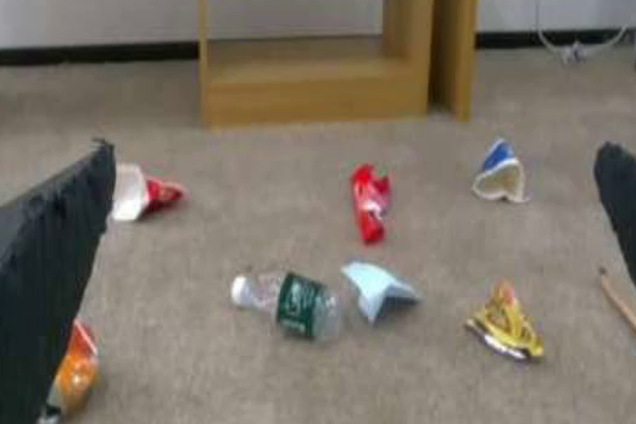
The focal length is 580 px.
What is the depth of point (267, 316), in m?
0.849
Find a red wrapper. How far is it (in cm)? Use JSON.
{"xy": [372, 190], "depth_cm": 110.4}
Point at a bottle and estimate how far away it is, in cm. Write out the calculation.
Position in the image: (303, 306)
Endpoints: (233, 282), (341, 320)
Apparent size = √((341 - 233)² + (320 - 282)²) = 114 px
True size ≈ 16.7 cm
Distance = focal length × true size / apparent size = 580 × 16.7 / 114 = 85.0 cm
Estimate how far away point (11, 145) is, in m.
1.373
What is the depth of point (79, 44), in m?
1.966
